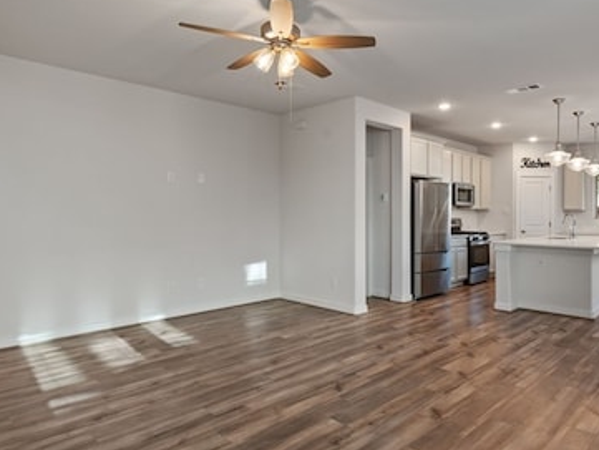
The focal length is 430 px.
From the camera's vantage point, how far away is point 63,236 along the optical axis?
4.69 m

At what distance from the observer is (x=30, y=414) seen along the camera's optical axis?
2.94 metres

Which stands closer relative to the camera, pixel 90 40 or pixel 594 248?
pixel 90 40

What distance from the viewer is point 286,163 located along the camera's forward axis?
638cm

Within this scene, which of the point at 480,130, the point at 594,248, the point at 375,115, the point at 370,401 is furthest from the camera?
the point at 480,130

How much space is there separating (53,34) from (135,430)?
318cm

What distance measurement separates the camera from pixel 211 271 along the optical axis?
578 cm

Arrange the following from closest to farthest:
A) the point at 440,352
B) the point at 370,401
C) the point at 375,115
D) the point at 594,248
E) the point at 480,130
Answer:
the point at 370,401 → the point at 440,352 → the point at 594,248 → the point at 375,115 → the point at 480,130

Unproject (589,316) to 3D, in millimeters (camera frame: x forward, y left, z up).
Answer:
(4753, -3460, -1085)

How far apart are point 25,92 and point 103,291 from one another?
2149mm

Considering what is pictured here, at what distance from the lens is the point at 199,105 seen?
5625 mm

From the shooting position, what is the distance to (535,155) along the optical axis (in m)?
8.50

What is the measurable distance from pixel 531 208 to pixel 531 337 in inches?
202

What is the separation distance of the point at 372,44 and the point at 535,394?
2647 mm

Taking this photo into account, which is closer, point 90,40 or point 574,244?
point 90,40

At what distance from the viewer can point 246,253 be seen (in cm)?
610

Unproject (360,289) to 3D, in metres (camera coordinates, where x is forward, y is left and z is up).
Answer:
(5.39, -0.81, -0.82)

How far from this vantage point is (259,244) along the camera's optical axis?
624cm

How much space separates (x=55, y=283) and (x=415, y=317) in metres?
3.95

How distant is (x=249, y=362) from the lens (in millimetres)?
3722

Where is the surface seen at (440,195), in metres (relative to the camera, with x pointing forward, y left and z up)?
(6.50, -2.24, 0.47)

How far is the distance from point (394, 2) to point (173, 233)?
3748 millimetres
